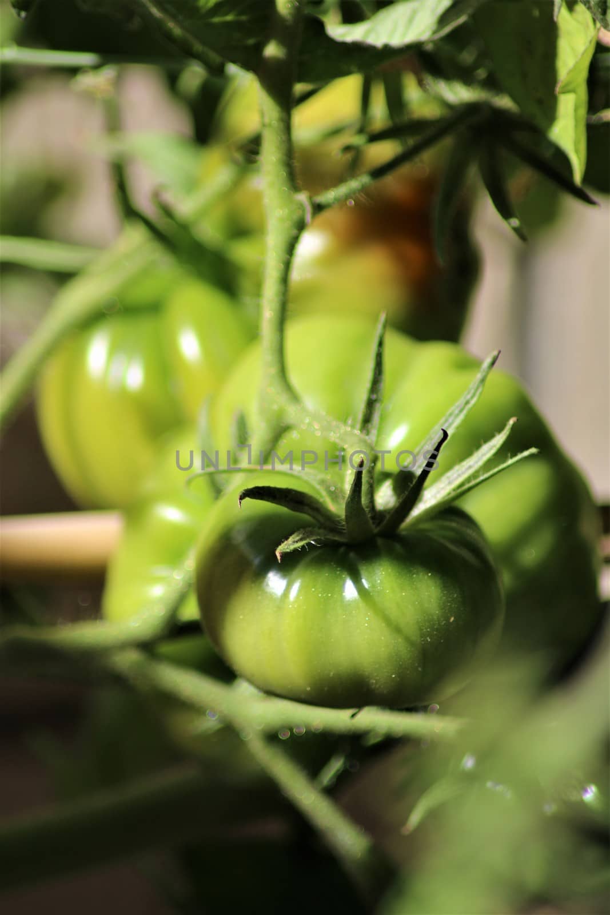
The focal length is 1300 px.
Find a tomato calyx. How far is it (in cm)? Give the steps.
Position in the image: (395, 489)
Endpoints: (277, 547), (513, 418)
Size in pixels = sqrt((513 - 277)**2 + (547 - 418)**2) = 269 px
Actual size ~ 4.5 cm
Depth = focal length * actual size / size in pixels = 1300 * 4.5 / 269 = 21.7 cm
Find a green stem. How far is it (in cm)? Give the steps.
Position in the image: (272, 707)
Endpoints: (111, 666), (454, 735)
Size in pixels = sqrt((454 - 111)**2 + (735 - 666)**2) = 350 px
Actual size ~ 7.3 cm
Depth = focal length * actual size / size in pixels = 1300 * 7.3 / 350 = 27.1 cm
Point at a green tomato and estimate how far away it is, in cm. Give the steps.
Position in the image: (501, 507)
Endpoints: (287, 329), (597, 597)
Size in pixels = sqrt((597 - 287)**2 + (597 - 329)**2) = 410 px
Actual size ~ 8.8 cm
Depth = focal length * actual size / size in pixels = 1300 * 8.8 / 410 = 27.9 cm
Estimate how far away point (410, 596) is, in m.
0.211
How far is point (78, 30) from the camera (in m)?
0.310
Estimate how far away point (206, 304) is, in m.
0.367
